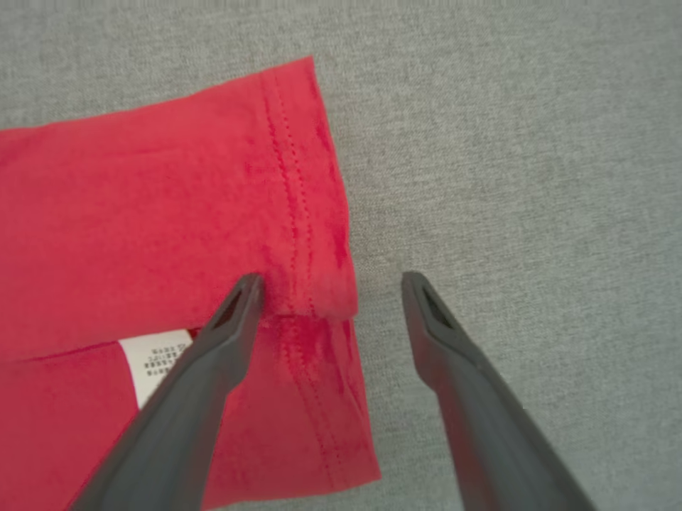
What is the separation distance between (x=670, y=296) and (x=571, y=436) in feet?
0.220

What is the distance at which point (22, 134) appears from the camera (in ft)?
0.360

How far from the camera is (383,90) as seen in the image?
0.134 meters

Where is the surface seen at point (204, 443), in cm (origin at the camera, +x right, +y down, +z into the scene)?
(-2.7, 3.7, 6.7)

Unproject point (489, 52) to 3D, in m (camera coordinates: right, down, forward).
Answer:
(0.058, -0.079, 0.139)

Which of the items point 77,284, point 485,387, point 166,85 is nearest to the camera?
point 485,387

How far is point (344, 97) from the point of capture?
13.2 centimetres

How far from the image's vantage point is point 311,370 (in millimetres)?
117

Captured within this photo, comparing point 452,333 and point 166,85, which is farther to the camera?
point 166,85

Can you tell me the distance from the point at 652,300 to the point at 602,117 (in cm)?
7.4

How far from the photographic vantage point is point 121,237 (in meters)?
0.106

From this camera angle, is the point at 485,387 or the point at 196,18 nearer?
the point at 485,387

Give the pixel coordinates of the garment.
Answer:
[77, 234]

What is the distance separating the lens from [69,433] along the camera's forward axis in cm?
11.7

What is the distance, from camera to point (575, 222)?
13.8 centimetres

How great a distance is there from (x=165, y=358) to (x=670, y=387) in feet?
0.625

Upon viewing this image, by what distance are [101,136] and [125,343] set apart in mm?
70

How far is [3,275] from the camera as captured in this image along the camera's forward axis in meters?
0.104
